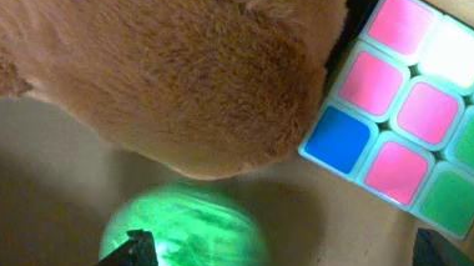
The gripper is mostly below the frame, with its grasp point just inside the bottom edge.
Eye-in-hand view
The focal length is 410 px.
Determine if the brown plush toy at (155, 21) is positioned left of the end effector.

yep

how far is the coloured puzzle cube at (428, 95) away from the gripper tips
Round it.

6 centimetres

Along the gripper's forward direction, how far do the fingertips have left to the green ball at (185, 262)? Round it.

4 centimetres

how much left or right till im lined up with the green ball at (185, 262)
Round it.

left by 3 centimetres

